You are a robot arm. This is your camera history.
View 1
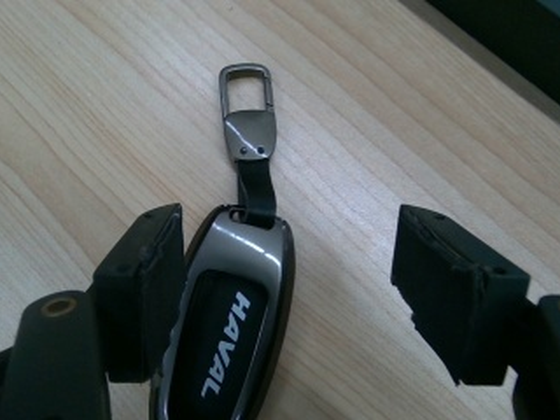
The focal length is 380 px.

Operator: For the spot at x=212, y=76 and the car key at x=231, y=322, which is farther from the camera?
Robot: The spot at x=212, y=76.
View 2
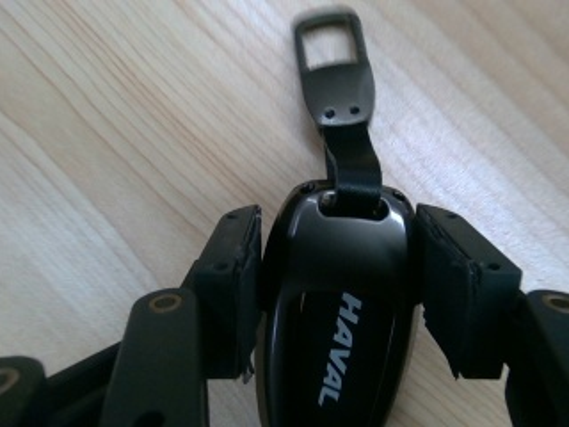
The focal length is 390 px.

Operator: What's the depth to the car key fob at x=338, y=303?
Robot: 8.7 cm.
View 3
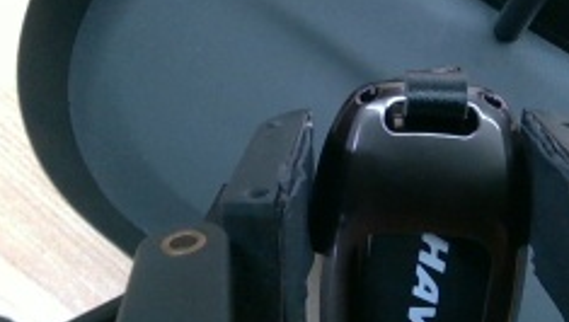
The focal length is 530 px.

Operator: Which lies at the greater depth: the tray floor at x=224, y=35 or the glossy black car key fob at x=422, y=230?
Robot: The tray floor.
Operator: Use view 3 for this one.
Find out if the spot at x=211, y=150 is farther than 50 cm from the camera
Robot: No.
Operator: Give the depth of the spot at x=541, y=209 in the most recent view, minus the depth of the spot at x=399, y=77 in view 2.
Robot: -4.0 cm.
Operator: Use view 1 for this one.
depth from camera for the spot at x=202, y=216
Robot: 15.0 cm.
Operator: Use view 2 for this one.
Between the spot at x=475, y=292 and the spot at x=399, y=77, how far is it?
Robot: 8.0 cm.
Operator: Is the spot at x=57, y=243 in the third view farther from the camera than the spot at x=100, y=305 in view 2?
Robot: Yes.
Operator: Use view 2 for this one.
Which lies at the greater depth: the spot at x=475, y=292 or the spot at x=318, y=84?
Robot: The spot at x=318, y=84.
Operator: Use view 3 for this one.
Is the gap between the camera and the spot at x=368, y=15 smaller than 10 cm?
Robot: No.
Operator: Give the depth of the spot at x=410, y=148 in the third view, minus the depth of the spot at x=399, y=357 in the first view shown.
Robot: -5.8 cm.
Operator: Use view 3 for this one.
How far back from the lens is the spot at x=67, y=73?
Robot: 21.9 cm.
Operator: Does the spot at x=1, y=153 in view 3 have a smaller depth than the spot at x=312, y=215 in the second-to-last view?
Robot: No.
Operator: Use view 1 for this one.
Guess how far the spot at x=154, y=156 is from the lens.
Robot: 15.4 cm.
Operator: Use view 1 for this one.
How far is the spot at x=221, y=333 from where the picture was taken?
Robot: 12.6 cm.
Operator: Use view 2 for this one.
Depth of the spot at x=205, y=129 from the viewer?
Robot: 12.9 cm.
